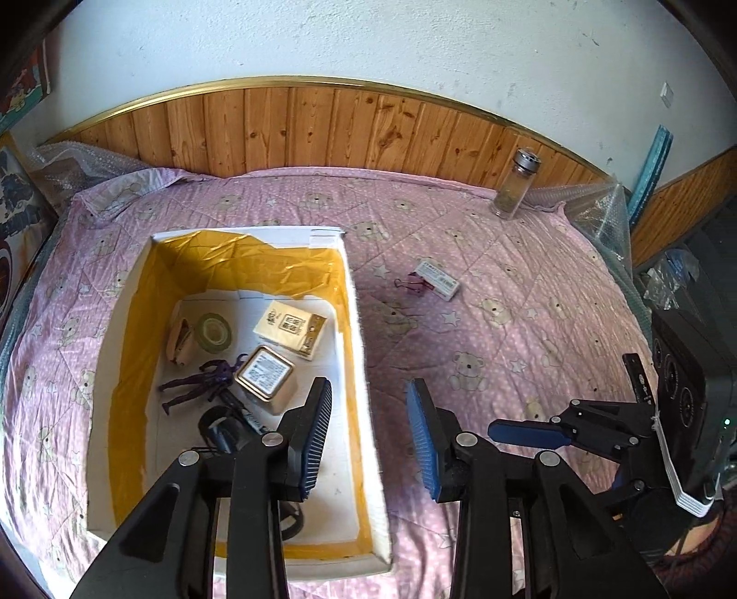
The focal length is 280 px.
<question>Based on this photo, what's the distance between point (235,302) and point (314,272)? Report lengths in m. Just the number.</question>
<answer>0.118</answer>
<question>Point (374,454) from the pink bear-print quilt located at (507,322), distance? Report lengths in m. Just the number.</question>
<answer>0.338</answer>
